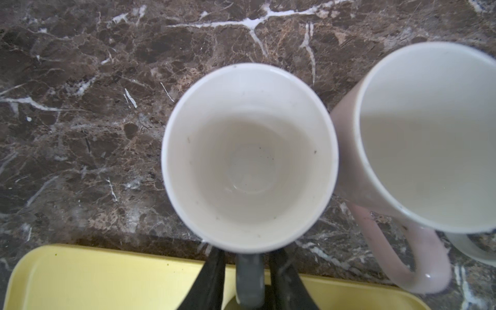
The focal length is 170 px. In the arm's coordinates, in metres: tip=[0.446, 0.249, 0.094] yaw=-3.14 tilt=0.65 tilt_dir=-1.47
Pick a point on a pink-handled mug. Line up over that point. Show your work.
Pink-handled mug: pixel (434, 118)
Where the gripper would land: (245, 252)
Gap right in the picture ≈ 0.115 m
Gap up in the picture ≈ 0.071 m
Picture right, in the arm's axes = (cos(yaw), sin(yaw)) = (cos(-3.14), sin(-3.14)) = (-1.000, -0.002)
Picture up, in the arm's axes = (-sin(yaw), cos(yaw)) = (0.002, -1.000)
Move = gap right × picture right + gap up × picture up = 0.115 × (-1.000, -0.002) + 0.071 × (0.002, -1.000) = (-0.115, -0.071) m
New position = tip + move = (0.446, 0.249) + (-0.115, -0.071) = (0.331, 0.178) m
Length of the move = √((-0.115)² + (-0.071)²) = 0.135 m
Lined up already (within 0.02 m)? 0.135 ≥ 0.02, so no
